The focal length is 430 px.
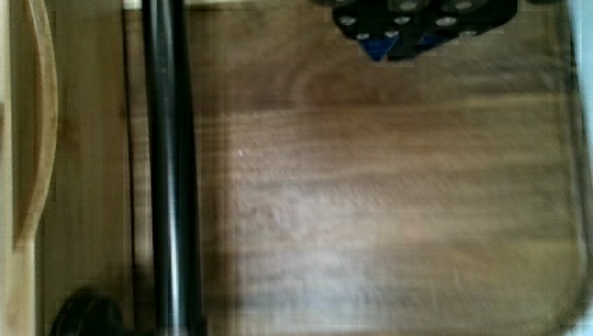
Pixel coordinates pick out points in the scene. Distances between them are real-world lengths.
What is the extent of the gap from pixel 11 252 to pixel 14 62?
0.264 ft

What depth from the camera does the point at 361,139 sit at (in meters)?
0.271

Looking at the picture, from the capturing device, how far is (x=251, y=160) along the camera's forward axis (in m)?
0.274

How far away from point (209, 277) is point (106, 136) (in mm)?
103

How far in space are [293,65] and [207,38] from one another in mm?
59

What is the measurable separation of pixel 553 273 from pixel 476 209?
0.057 m

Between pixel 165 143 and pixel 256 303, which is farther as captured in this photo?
pixel 256 303

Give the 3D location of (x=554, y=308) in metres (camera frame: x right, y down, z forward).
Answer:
(0.147, 0.085, 0.252)

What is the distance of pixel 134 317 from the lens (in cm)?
25.8

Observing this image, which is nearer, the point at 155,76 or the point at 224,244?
the point at 155,76

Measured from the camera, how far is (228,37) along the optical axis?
0.931ft

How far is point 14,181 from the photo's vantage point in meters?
0.180

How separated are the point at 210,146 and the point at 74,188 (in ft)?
0.287

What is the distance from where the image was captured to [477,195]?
0.863 feet

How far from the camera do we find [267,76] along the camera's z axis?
28.0cm

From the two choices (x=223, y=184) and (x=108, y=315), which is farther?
(x=223, y=184)

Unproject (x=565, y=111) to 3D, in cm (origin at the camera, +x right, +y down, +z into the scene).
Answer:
(16.1, -3.2, 26.6)

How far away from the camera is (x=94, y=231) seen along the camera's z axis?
0.224m

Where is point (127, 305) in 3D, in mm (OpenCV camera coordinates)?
(-102, 83, 253)

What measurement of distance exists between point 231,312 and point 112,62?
0.168 m

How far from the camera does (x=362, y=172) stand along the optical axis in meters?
0.269
